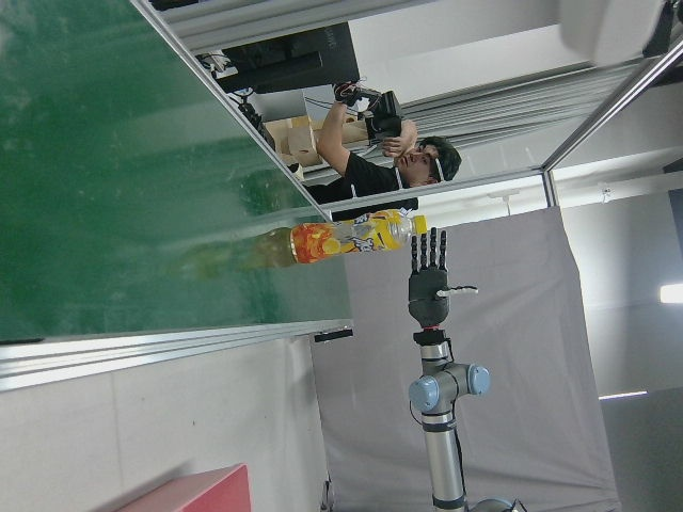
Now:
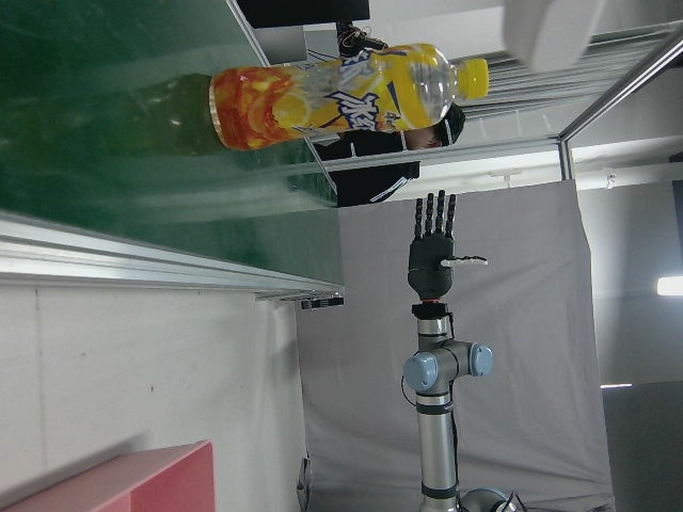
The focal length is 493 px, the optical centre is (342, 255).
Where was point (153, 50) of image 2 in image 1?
[202, 195]
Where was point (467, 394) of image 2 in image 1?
[473, 411]
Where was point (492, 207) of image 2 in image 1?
[485, 236]
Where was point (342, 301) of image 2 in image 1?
[351, 332]
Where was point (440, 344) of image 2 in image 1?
[441, 367]
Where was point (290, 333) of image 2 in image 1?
[306, 363]
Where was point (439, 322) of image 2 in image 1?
[439, 347]
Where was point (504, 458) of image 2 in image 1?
[512, 470]
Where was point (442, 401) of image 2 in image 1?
[445, 419]
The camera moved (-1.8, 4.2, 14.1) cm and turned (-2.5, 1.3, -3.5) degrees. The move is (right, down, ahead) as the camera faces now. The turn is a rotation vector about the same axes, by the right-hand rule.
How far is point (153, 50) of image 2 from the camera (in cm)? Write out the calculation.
Same point in image 1: (202, 195)
Lens distortion: small
With the camera's turn undone = (202, 195) rotated by (2.5, -1.3, 3.5) degrees = (194, 164)
Shift in y = 164 - 50 = 114 px
Pixels from centre = 164 - 255 = -91 px
Depth = (focal length * move down - pixels from centre * move ahead) / shift = (493 * 4.2 - (-91) * 14.1) / 114 = (2070.6 - (-1283.1)) / 114 = 3353.7 / 114 = 29.4 cm
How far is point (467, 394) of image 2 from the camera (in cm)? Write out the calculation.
Same point in image 1: (473, 411)
Lens distortion: small
With the camera's turn undone = (473, 411) rotated by (2.5, -1.3, 3.5) degrees = (451, 394)
Shift in x = 451 - 467 = -16 px
Pixels from centre = 451 - 342 = 109 px
Depth = (focal length * move right - pixels from centre * move ahead) / shift = (493 * (-1.8) - 109 * 14.1) / (-16) = (-887.4 - 1536.9) / (-16) = -2424.3 / (-16) = 151.5 cm
